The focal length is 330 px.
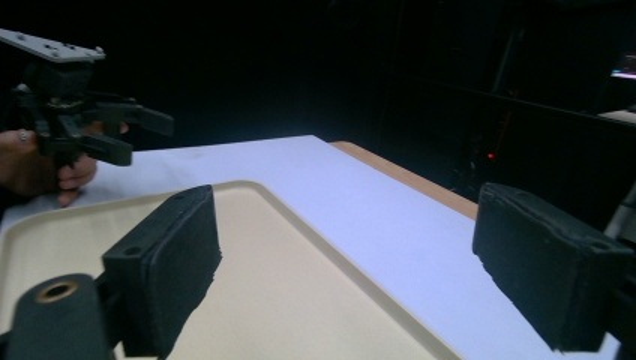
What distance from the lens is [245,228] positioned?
0.368 m

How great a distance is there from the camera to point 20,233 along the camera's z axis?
0.310 metres

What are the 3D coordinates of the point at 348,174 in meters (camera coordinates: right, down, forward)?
(0.052, -0.008, 0.548)

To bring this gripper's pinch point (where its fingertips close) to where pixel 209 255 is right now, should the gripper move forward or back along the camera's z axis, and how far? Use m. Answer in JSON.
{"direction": "back", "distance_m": 0.026}

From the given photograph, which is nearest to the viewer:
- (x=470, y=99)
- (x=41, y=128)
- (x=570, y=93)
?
(x=41, y=128)

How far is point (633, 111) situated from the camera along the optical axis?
43.19 inches

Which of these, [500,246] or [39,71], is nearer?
[500,246]

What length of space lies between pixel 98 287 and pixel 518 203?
93 millimetres

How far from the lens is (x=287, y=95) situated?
1153 mm

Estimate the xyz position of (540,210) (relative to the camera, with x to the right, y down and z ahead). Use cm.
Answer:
(5.2, 0.7, 7.5)

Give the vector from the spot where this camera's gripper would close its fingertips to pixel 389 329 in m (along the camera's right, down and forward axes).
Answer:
(0.049, 0.114, 0.149)

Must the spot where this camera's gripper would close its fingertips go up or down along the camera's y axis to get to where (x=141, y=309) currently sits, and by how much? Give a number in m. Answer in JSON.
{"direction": "down", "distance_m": 0.018}

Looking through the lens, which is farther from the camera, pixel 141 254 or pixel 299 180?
pixel 299 180

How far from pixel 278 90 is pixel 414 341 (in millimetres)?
996

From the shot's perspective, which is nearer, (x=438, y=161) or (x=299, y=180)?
(x=299, y=180)

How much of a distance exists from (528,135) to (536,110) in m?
0.801

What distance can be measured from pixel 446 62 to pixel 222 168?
4.201ft

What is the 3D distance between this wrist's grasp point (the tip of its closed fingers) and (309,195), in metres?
0.352

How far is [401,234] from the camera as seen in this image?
1.297 ft

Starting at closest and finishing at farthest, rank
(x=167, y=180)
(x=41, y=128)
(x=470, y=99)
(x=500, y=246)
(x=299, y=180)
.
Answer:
(x=500, y=246)
(x=41, y=128)
(x=167, y=180)
(x=299, y=180)
(x=470, y=99)

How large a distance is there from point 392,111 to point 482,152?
2.291 ft

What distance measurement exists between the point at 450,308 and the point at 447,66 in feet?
4.544

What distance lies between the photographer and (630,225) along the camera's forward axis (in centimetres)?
126.6

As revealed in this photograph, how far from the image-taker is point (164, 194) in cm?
39.7

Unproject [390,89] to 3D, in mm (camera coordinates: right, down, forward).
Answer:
(350, -433, 1558)

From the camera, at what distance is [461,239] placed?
15.75 inches

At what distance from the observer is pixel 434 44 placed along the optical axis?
144.7 centimetres
